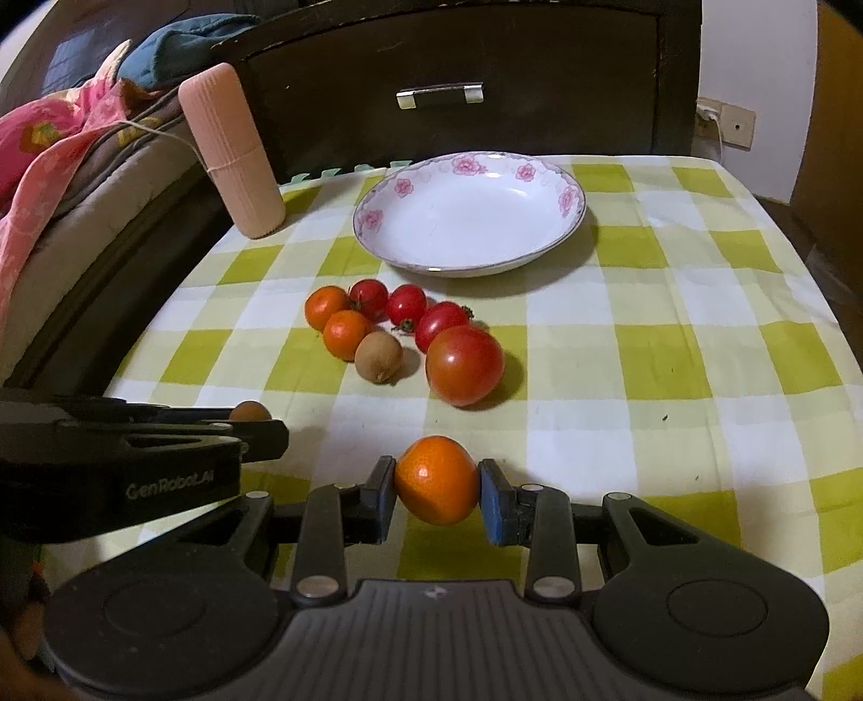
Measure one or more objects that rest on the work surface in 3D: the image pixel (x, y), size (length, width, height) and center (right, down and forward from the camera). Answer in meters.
- red tomato: [464, 364], [0.038, 0.031, 0.036], [0.018, 0.012, 0.208] m

